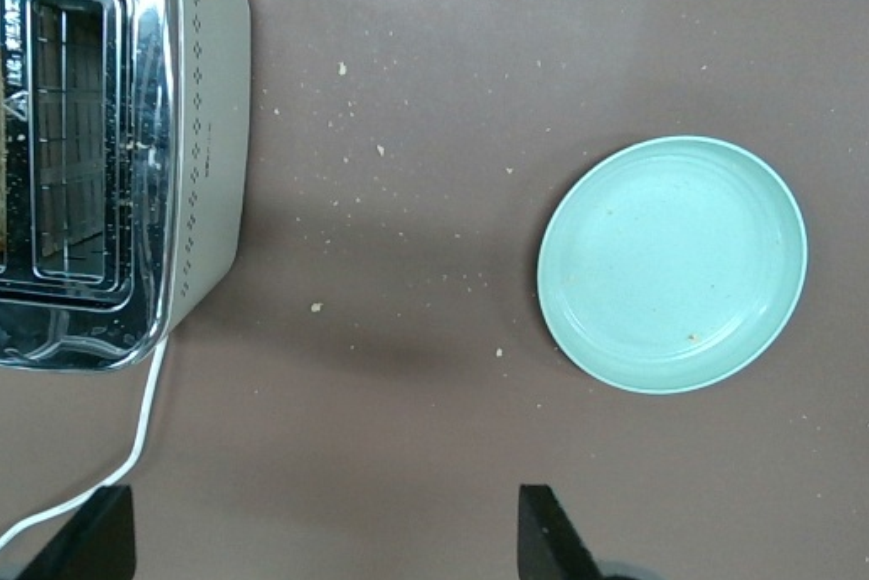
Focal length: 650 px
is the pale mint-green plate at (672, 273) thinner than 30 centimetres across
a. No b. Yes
b. Yes
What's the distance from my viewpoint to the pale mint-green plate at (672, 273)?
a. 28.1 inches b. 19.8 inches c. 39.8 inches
b. 19.8 inches
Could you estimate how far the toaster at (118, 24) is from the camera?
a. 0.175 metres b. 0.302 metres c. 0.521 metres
b. 0.302 metres
